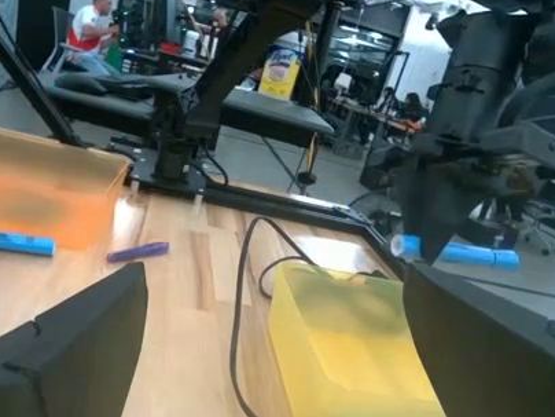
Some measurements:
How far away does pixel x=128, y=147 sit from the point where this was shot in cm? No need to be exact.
around 85 cm
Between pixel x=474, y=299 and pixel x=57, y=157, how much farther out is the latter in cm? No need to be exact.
around 54 cm
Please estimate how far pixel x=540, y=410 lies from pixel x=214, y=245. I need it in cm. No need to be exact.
around 55 cm
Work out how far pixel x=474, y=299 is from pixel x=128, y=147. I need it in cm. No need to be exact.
around 84 cm
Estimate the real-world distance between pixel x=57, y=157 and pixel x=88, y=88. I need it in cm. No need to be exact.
around 52 cm
